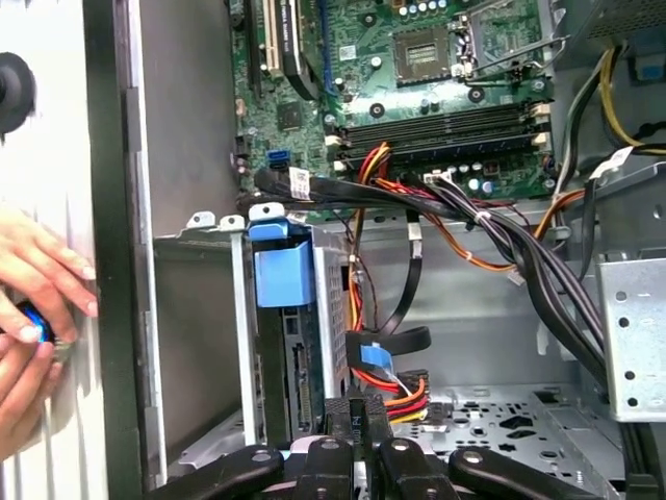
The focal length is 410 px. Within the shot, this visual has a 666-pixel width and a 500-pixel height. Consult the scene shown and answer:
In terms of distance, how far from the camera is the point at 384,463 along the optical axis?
105 millimetres

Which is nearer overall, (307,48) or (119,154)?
(119,154)

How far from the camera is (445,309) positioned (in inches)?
12.78

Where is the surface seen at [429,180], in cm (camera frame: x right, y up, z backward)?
(6.9, 5.1, -28.9)

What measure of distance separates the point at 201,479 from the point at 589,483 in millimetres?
181

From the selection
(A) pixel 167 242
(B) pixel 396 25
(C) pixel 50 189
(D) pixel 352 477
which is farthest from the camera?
(C) pixel 50 189

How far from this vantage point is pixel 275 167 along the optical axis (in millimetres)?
335

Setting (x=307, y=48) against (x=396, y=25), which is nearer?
(x=307, y=48)

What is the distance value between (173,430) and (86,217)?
272 mm

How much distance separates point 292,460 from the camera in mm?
111

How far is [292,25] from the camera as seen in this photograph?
26.8 cm

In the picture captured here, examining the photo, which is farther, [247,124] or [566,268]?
[247,124]

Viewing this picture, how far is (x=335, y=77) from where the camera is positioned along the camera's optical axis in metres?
0.332

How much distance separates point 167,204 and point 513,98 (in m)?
0.254

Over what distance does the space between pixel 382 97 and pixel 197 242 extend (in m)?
0.185

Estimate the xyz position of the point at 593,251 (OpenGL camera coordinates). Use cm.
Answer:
(15.2, 0.2, -23.6)

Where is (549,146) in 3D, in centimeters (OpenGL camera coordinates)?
(15.8, 7.8, -29.5)

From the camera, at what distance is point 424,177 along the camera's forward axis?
0.309 m

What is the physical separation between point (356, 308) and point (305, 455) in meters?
0.156

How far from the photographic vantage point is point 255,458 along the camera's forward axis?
0.340 feet

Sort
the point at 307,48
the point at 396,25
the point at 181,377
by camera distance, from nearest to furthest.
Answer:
the point at 181,377, the point at 307,48, the point at 396,25

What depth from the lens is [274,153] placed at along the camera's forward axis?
33.5 centimetres
